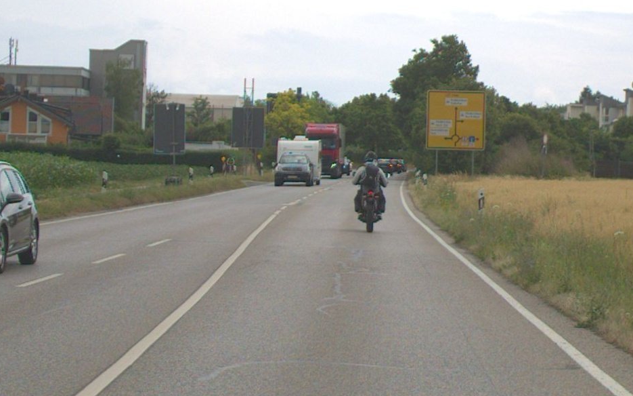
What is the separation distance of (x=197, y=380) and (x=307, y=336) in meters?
4.77

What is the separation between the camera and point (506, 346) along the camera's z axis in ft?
67.9

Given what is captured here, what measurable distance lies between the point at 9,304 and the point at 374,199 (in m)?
26.3

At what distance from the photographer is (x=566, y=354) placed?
19.9m

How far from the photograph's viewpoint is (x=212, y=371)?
17509 millimetres

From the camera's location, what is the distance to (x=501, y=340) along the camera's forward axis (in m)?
21.3

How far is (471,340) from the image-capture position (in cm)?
2122

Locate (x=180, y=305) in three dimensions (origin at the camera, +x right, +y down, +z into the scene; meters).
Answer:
(-1.48, 1.16, 25.37)

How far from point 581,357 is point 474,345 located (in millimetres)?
1307

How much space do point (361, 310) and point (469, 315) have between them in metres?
1.17

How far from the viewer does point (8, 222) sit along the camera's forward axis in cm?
3081

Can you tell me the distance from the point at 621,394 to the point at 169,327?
6.74m

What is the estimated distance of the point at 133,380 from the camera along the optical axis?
1653cm

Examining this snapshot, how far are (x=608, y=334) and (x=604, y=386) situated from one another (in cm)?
572

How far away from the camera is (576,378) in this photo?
17.6 metres

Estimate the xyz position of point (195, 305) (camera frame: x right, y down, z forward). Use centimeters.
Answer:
(-132, 116, 2541)

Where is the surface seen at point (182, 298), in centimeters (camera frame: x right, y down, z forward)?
(-153, 114, 2663)

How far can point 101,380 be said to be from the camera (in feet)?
53.8

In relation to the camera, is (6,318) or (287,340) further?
(6,318)
